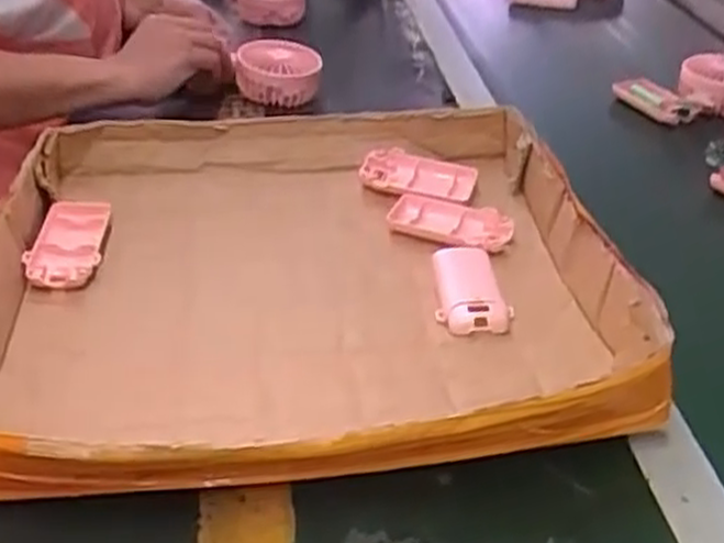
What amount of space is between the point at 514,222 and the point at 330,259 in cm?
14.8

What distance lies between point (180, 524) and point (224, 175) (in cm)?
34.4

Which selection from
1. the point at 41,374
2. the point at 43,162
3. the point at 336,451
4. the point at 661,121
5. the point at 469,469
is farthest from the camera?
the point at 661,121

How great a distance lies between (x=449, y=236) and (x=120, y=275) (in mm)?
243

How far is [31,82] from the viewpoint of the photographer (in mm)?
693

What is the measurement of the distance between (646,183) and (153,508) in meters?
0.574

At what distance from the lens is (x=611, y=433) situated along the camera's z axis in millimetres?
470

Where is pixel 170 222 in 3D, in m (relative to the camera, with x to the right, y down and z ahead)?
(-0.158, -0.041, 0.701)

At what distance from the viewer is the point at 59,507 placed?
437mm

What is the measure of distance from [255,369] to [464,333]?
0.465ft

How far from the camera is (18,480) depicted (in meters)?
0.421

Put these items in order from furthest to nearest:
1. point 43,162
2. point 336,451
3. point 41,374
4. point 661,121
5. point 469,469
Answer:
point 661,121 → point 43,162 → point 41,374 → point 469,469 → point 336,451

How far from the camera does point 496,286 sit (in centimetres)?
59.3

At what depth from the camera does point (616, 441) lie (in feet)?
1.570

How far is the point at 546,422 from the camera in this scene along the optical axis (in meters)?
0.441

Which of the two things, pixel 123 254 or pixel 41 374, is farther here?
pixel 123 254

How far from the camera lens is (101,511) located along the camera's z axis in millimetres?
439

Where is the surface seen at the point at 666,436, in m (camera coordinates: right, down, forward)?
(0.172, 0.094, 0.481)

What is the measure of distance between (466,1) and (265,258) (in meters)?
0.702

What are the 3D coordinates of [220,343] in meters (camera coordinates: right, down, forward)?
(-0.098, 0.050, 0.587)

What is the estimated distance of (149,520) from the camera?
1.434ft

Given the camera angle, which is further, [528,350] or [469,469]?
[528,350]
